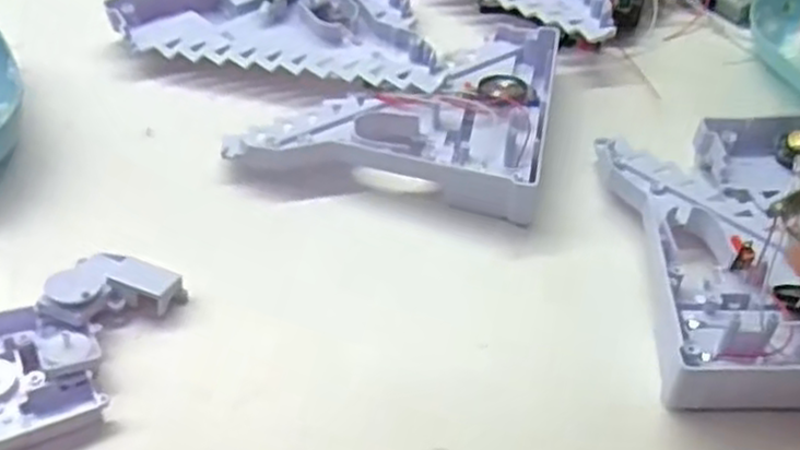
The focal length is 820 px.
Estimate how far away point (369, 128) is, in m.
0.43
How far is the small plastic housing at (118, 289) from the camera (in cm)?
34.6
